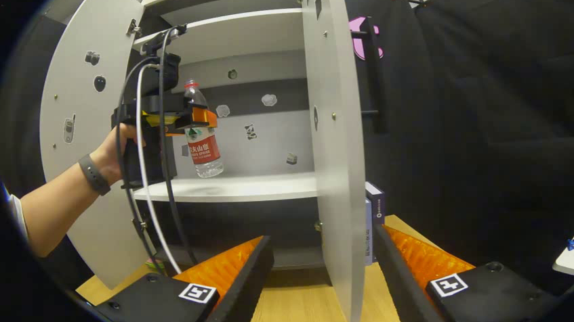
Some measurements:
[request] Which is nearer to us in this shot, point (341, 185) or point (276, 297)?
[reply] point (341, 185)
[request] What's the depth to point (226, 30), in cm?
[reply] 44.3
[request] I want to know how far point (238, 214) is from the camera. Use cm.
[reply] 81.0
